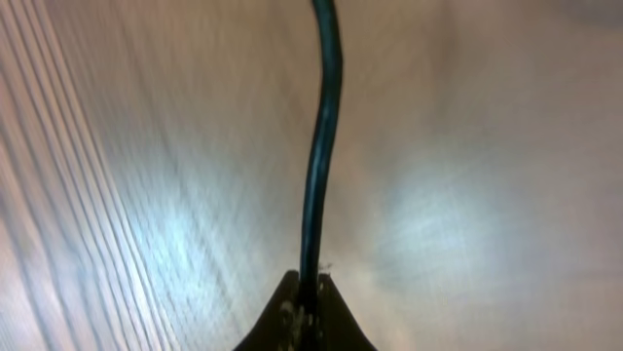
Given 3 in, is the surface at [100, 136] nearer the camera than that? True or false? False
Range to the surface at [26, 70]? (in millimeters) 165 mm
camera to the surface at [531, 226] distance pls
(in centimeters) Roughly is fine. 16 cm
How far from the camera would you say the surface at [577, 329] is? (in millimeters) 163 mm
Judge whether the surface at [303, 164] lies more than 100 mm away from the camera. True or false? True
